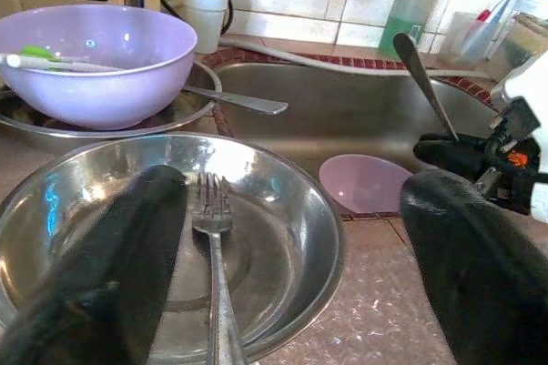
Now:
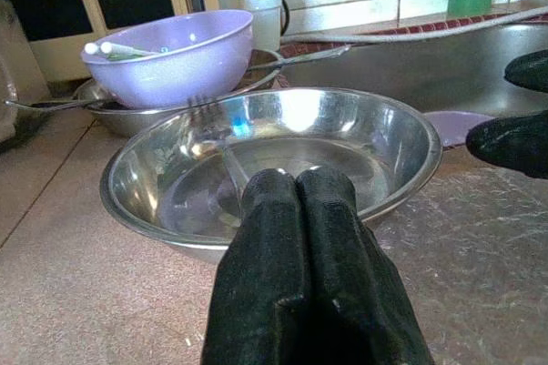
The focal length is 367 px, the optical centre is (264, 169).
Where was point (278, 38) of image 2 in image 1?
[217, 40]
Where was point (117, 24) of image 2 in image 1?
out of view
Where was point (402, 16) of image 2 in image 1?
[339, 42]
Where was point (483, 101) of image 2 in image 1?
[390, 138]
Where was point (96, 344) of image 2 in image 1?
out of view
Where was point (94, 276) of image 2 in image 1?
out of view
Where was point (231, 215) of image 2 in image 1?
hidden
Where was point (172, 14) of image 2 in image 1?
out of view
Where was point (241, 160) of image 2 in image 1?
hidden
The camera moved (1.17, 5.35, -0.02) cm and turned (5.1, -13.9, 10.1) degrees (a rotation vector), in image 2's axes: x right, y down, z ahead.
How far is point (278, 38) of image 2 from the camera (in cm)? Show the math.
Same point in image 1: (217, 40)
Lens distortion: small
With the camera's turn undone = (217, 40) rotated by (-5.1, 13.9, -10.1) degrees = (288, 79)
Shift in y = 79 − 38 = 41 px
Pixels from centre = 79 − 169 = -90 px
Depth = (focal length × move down − pixels from centre × move ahead) / shift = (367 × 5.35 − (-90) × (-0.02)) / 41 = (1963.45 − 1.8) / 41 = 1961.65 / 41 = 47.8 cm
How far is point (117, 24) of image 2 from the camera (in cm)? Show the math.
Same point in image 1: out of view, so can't triangulate
Estimated depth ≈ 37.4 cm
